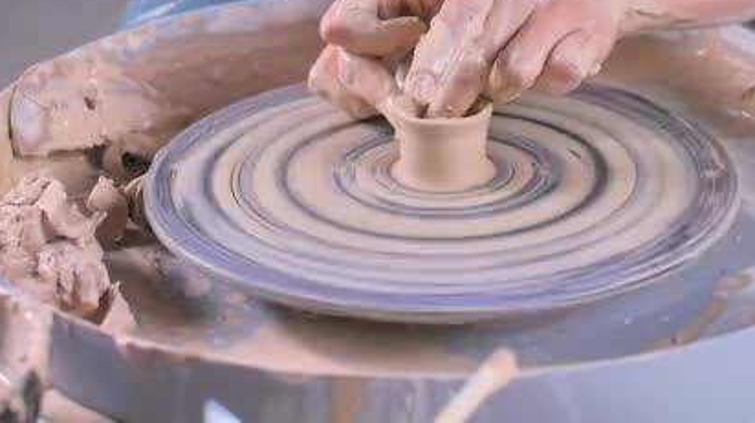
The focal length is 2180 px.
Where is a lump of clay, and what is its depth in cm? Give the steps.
Pixel: (46, 246)
Edge pixels: (4, 196), (98, 306)
Size in pixels = sqrt((98 - 4)^2 + (306 - 196)^2) = 145 px
Real size ≈ 7.5 cm
Depth = focal length * real size / size in pixels = 2180 * 7.5 / 145 = 112.8 cm
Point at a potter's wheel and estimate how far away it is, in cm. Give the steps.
Pixel: (444, 244)
Edge pixels: (147, 206), (735, 206)
Size in pixels = 735 - 147 = 588 px
Real size ≈ 31.1 cm
Depth = focal length * real size / size in pixels = 2180 * 31.1 / 588 = 115.3 cm
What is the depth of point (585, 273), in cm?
109.0
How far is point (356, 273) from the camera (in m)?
1.093
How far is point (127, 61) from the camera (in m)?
1.334
